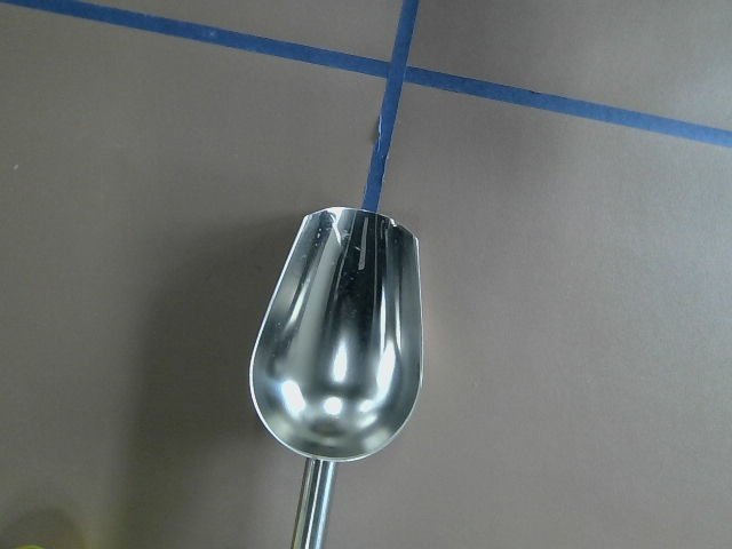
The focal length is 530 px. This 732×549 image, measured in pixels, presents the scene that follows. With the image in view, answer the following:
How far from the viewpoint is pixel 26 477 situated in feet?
1.13

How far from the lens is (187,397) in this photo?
34.3cm

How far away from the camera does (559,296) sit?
345mm

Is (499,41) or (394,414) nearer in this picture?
(394,414)

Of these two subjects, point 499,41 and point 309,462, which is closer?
point 309,462

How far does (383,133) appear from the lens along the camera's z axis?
338 mm

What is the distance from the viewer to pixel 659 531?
353 mm

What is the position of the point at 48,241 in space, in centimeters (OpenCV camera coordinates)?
(-20.4, -2.0, 33.8)

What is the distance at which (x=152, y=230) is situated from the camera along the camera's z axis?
0.34 m

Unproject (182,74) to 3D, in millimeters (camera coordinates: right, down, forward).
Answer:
(-117, -125, 335)

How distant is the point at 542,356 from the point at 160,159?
0.28 metres

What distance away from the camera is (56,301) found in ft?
1.11

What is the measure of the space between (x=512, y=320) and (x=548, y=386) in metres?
0.05

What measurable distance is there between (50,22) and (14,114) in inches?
2.48

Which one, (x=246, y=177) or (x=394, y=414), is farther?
(x=246, y=177)

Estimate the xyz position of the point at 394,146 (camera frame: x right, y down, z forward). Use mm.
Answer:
(17, -81, 339)

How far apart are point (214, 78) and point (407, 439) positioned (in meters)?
0.26

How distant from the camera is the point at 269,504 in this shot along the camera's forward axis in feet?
1.14

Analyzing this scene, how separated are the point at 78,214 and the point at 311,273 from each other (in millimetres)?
157

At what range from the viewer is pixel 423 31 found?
0.34 metres

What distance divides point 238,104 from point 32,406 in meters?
0.24
